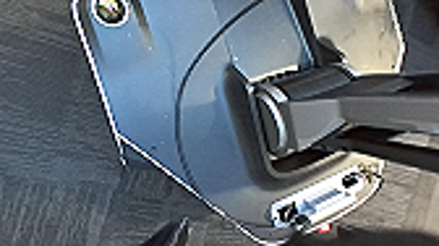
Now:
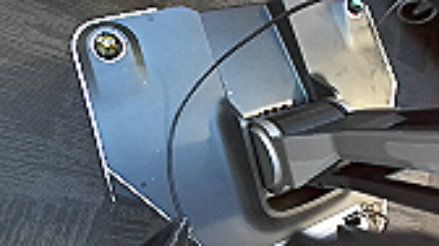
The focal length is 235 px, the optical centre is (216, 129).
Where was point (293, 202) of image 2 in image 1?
[296, 164]
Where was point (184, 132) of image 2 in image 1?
[190, 98]
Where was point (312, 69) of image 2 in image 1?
[319, 33]
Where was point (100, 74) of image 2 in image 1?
[103, 37]
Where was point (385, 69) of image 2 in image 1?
[393, 32]
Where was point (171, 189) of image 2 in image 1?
[178, 150]
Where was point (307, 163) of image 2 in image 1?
[311, 127]
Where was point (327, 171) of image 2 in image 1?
[332, 134]
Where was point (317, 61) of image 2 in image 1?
[325, 24]
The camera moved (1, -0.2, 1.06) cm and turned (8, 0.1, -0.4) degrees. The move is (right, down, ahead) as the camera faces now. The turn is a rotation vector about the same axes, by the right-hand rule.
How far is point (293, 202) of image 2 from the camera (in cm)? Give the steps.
Same point in image 1: (296, 164)
Lens distortion: small
Corrected for the turn = (296, 164) rotated by (-8, -0.1, 0.4) degrees = (298, 199)
Shift in x = 298 - 293 = 5 px, too small to triangulate
Depth by eye ~ 42.4 cm
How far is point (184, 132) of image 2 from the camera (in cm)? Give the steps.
Same point in image 1: (190, 98)
Lens distortion: small
Corrected for the turn = (190, 98) rotated by (-8, -0.1, 0.4) degrees = (190, 131)
Shift in x = 190 - 184 = 6 px, too small to triangulate
Depth by eye ~ 40.4 cm
